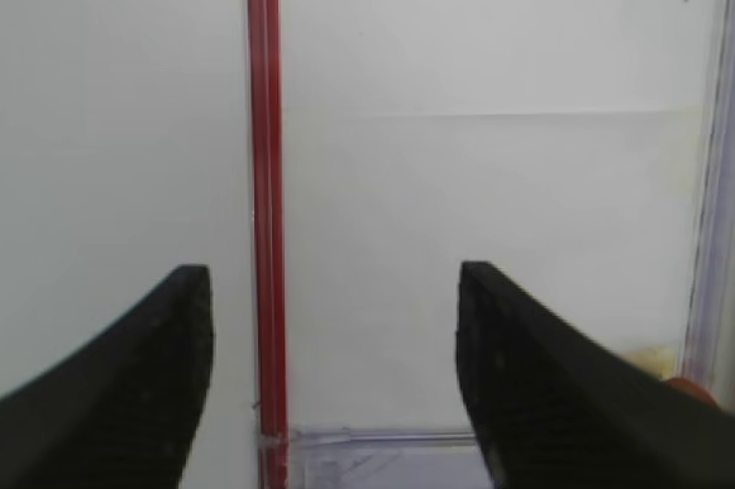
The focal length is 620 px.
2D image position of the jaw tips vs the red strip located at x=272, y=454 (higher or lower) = higher
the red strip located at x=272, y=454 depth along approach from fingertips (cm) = 8.9
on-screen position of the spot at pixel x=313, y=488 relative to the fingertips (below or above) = below
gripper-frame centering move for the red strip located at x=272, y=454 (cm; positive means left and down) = [2.4, 13.0]
